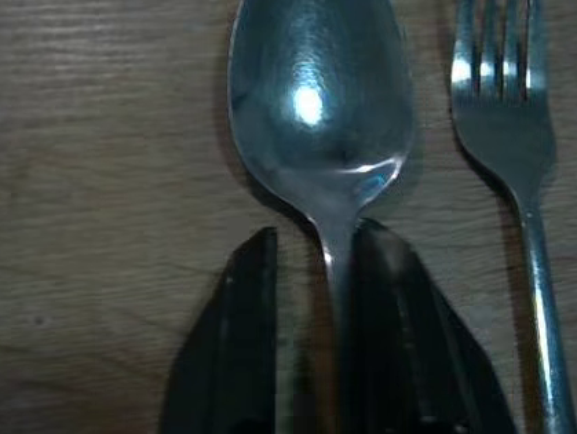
<question>At what distance from the camera does point x=88, y=79 appear, in centimetres?</question>
<answer>11.3 centimeters.</answer>
<question>Out of point x=394, y=292 and point x=174, y=276, which one is the farther away?</question>
<answer>Point x=174, y=276.</answer>
<question>Point x=365, y=58 — depth, in centimetres?</question>
<answer>11.0 centimeters.</answer>
<question>How far is point x=298, y=105 from me, looking through this camera, in centimetres?</question>
<answer>10.5 centimeters.</answer>
<question>What's the distance from my viewpoint to point x=194, y=398, in centimetres?</question>
<answer>7.7 centimeters.</answer>
<question>How far are point x=365, y=58 and point x=394, y=292 from each other, in centimetres?</question>
<answer>4.9 centimeters.</answer>
<question>How far back from the lens is point x=484, y=259, in centimetres?</question>
<answer>11.3 centimeters.</answer>
